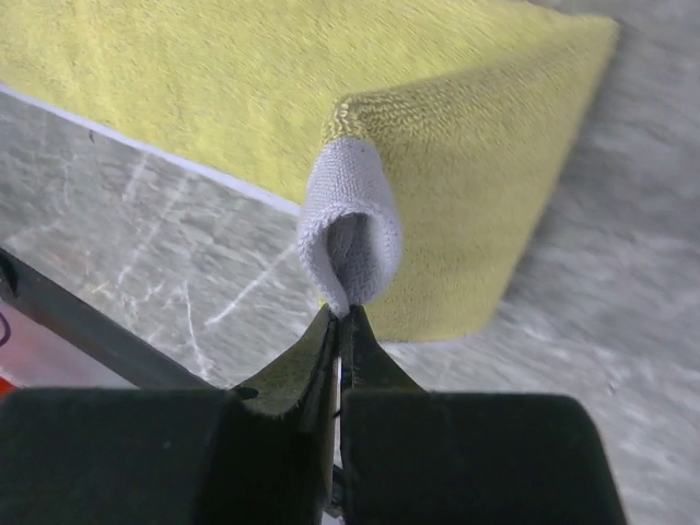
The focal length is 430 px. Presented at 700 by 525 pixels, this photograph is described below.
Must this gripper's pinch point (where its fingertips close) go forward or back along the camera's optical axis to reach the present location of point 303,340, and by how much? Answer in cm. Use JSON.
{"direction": "back", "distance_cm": 4.2}

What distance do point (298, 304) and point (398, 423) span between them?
26.1 cm

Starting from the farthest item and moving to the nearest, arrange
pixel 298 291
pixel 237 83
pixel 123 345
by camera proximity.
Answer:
pixel 123 345 > pixel 298 291 > pixel 237 83

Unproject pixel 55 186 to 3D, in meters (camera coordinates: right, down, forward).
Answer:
(-0.239, -0.058, 0.335)

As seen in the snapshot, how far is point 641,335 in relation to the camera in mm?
191

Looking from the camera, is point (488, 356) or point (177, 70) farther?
point (488, 356)

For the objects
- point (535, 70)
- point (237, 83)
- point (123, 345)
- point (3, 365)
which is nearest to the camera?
point (535, 70)

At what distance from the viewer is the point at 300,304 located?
28.8cm

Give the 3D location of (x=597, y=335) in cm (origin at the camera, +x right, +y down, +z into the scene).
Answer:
(11.2, 3.5, 20.1)

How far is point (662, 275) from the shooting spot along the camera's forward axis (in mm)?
170

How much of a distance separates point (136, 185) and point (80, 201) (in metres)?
0.082

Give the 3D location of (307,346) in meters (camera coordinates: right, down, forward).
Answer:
(-0.012, 0.020, 0.102)

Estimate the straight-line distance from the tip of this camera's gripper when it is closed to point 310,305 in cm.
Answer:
13.7

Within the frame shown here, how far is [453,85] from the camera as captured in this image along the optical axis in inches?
4.77

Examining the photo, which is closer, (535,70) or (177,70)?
(535,70)

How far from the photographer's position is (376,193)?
4.11 inches

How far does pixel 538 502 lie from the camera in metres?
0.029

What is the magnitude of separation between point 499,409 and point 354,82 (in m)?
0.163

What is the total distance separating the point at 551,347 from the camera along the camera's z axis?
217 millimetres

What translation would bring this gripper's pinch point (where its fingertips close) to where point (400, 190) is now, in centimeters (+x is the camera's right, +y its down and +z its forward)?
(1.9, -4.0, -1.4)

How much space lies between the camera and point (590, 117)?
0.488 feet

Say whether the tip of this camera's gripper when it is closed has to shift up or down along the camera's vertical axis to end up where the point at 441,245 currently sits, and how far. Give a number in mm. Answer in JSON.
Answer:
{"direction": "up", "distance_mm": 24}

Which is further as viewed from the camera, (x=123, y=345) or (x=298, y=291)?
(x=123, y=345)

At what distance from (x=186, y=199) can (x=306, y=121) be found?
0.121 meters

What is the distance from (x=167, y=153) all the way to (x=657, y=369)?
274 mm

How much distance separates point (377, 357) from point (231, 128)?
16.0cm

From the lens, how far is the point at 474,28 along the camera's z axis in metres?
0.146
